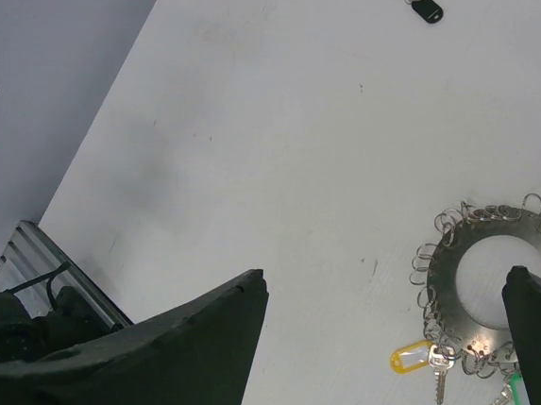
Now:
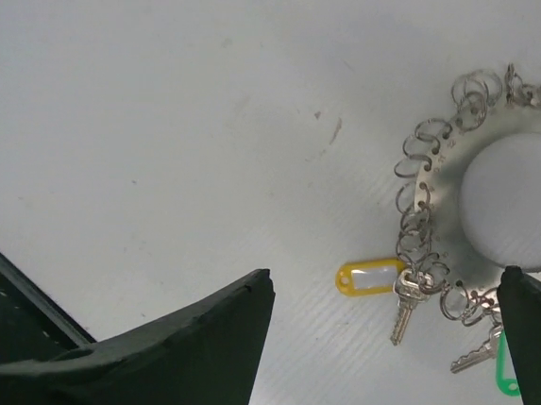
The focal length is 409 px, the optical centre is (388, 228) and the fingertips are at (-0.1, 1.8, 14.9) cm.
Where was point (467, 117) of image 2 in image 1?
[447, 238]
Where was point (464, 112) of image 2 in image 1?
[445, 236]
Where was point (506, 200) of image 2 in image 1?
[486, 283]
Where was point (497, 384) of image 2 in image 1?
out of view
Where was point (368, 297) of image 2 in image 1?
[414, 373]
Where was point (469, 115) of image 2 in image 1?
[447, 237]
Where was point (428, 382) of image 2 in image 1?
out of view
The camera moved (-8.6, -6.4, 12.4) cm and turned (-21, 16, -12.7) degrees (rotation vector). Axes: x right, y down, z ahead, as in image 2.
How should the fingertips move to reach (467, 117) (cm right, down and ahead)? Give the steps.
Match in image 1: (447, 238)
Lens distortion: small
Corrected for the turn = (447, 238) rotated by (21, -16, 12.7) degrees = (345, 83)
Disparity in x = 345 - 467 = -122 px
Pixels from centre = 345 - 388 = -43 px
Depth = (focal length * move right - pixels from centre * move ahead) / disparity = (409 * (-8.6) - (-43) * 12.4) / (-122) = (-3517.4 - (-533.2)) / (-122) = -2984.2 / (-122) = 24.5 cm
Right of the camera = (x - centre x) * depth / focal length = (467 - 388) * 24.5 / 409 = 4.7 cm
Down from the camera = (y - centre y) * depth / focal length = (117 - 228) * 24.5 / 409 = -6.6 cm
Offset = (right, down, depth) - fingertips = (4.7, -6.6, 24.5) - (-0.1, 1.8, 14.9) = (4.8, -8.4, 9.6) cm
Is that point where the fingertips would close? no
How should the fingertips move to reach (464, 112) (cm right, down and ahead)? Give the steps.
Match in image 1: (445, 236)
Lens distortion: small
Corrected for the turn = (445, 236) rotated by (21, -16, 12.7) degrees = (344, 81)
Disparity in x = 344 - 464 = -120 px
Pixels from centre = 344 - 388 = -44 px
Depth = (focal length * move right - pixels from centre * move ahead) / disparity = (409 * (-8.6) - (-44) * 12.4) / (-120) = (-3517.4 - (-545.6)) / (-120) = -2971.8 / (-120) = 24.8 cm
Right of the camera = (x - centre x) * depth / focal length = (464 - 388) * 24.8 / 409 = 4.6 cm
Down from the camera = (y - centre y) * depth / focal length = (112 - 228) * 24.8 / 409 = -7.0 cm
Offset = (right, down, depth) - fingertips = (4.6, -7.0, 24.8) - (-0.1, 1.8, 14.9) = (4.7, -8.8, 9.9) cm
Is that point where the fingertips would close? no
